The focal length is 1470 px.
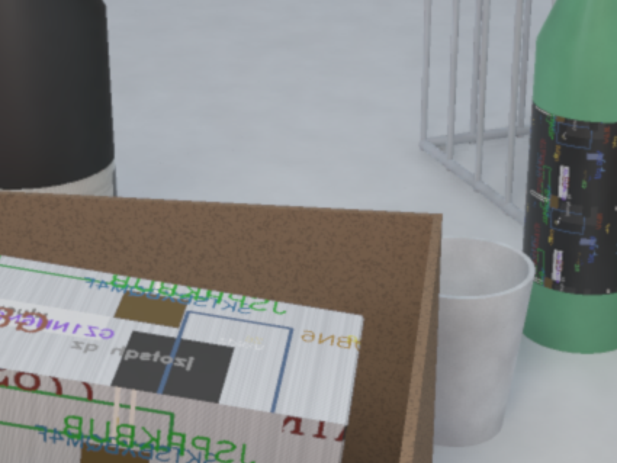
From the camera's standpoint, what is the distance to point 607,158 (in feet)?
2.76

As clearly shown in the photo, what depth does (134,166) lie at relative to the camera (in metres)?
1.18

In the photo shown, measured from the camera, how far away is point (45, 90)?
0.71 metres

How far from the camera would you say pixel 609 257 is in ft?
2.85

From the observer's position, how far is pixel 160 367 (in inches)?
19.01

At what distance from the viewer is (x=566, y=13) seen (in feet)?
2.72

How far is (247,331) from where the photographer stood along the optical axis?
50.8 cm

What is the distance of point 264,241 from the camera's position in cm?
67.0
